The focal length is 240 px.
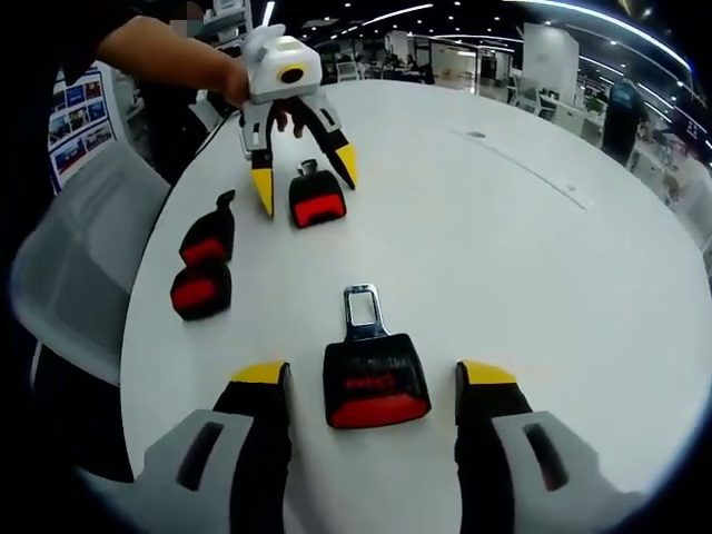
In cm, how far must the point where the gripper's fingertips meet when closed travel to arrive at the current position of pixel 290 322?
6.9

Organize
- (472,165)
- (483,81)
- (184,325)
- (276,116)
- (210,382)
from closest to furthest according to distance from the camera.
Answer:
(210,382), (184,325), (276,116), (472,165), (483,81)

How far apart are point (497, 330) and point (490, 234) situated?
0.100 m

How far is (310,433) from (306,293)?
0.338 ft

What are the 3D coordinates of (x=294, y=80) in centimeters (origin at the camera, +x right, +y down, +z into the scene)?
(-6.7, -17.8, 17.2)

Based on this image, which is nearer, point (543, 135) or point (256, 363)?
point (256, 363)

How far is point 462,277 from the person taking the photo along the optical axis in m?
0.171

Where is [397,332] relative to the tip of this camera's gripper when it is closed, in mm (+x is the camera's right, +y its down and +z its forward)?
(18, -17, 23)

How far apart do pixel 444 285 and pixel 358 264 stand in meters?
0.070

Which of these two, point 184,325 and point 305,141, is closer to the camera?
point 184,325

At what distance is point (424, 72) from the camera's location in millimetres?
3418

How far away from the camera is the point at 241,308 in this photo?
0.564 feet

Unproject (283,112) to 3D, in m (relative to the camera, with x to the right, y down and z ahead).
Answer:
(-0.104, -0.196, 0.250)

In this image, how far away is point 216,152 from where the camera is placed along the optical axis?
52.5cm

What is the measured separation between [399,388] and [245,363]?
0.362ft

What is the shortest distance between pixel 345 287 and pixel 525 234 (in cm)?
18.3

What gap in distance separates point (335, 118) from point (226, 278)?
0.659 ft

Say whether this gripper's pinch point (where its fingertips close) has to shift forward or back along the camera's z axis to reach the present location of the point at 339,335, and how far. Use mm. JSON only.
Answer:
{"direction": "forward", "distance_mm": 26}

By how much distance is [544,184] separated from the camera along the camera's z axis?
0.258 m

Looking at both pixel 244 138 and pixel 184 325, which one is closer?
pixel 184 325

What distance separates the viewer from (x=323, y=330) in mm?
154

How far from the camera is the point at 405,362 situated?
0.341 feet

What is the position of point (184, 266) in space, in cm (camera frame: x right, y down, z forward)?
(-20.7, 0.4, 21.6)

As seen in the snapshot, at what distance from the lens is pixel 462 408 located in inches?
3.09

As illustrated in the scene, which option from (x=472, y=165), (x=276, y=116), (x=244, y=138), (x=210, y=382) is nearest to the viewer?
(x=210, y=382)

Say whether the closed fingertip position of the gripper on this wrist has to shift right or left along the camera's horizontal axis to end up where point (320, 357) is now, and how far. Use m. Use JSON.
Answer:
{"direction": "left", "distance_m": 0.031}

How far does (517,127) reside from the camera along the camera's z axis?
458 mm
